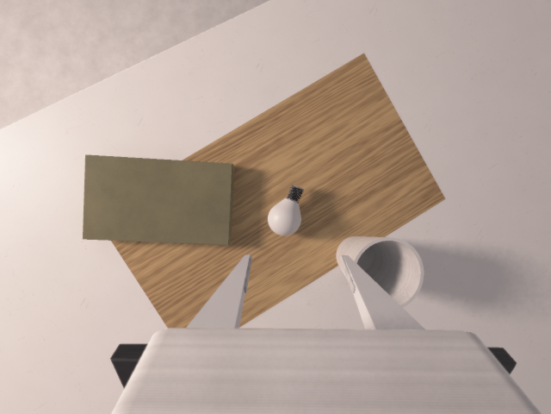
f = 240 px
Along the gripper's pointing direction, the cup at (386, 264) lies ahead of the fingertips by 10.0 cm.
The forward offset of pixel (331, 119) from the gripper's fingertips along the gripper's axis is 19.1 cm.
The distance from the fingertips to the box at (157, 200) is 18.7 cm.
